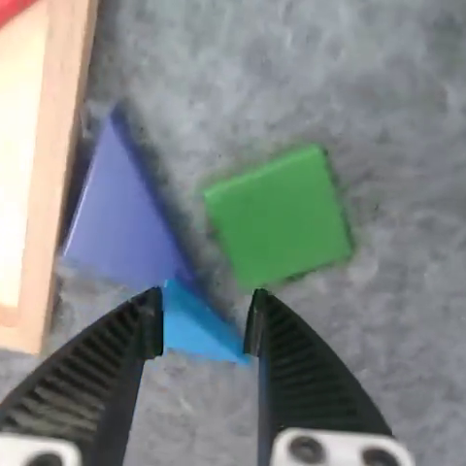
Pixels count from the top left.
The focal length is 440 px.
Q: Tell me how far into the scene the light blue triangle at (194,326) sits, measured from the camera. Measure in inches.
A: It's 5.4 inches away.
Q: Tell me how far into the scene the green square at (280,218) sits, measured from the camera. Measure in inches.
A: It's 5.2 inches away.
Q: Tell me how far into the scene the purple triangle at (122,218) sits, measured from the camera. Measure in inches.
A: It's 5.1 inches away.
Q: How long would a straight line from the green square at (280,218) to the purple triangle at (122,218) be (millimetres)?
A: About 47 millimetres.
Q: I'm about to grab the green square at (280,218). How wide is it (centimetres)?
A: Around 3.8 centimetres, I'd say.
